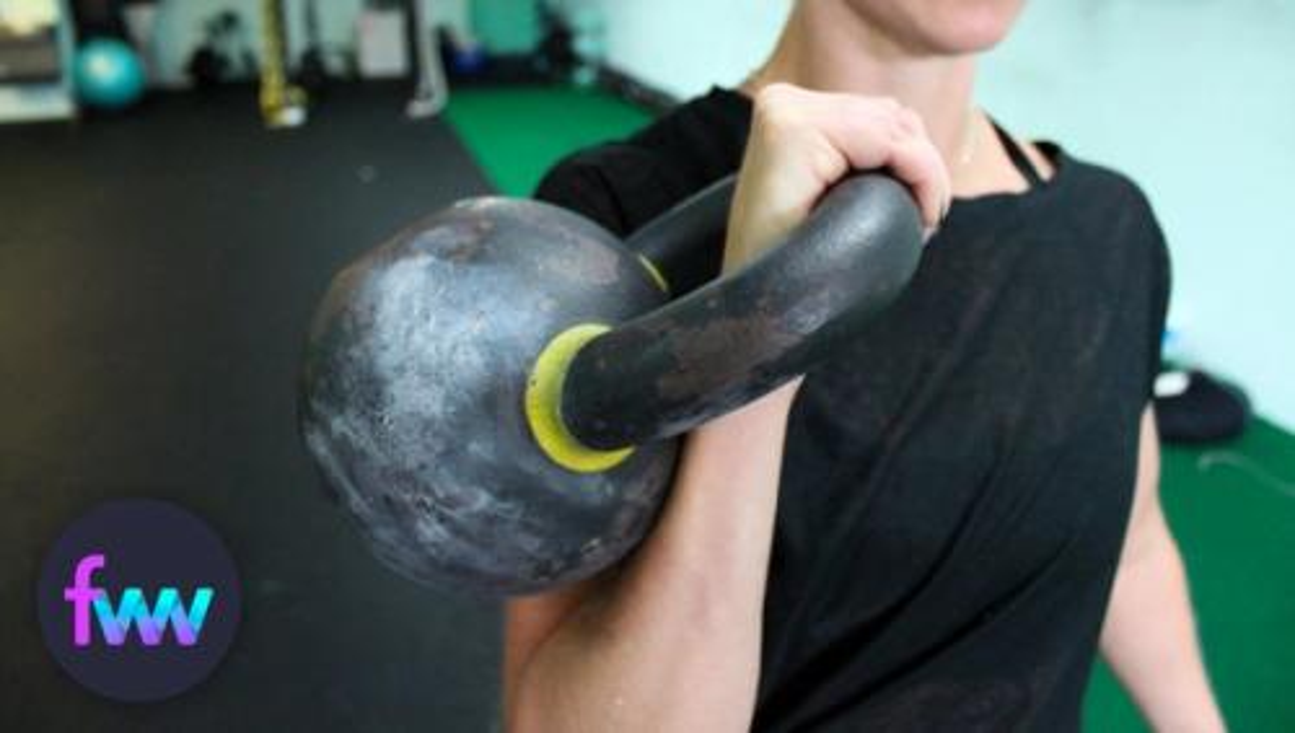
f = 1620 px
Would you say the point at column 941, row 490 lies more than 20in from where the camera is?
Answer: Yes
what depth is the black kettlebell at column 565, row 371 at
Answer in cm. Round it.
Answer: 64
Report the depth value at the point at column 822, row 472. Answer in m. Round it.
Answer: 0.80
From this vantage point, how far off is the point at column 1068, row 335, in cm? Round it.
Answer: 86
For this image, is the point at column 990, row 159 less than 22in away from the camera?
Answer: No
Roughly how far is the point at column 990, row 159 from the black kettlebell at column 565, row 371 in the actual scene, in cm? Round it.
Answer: 38
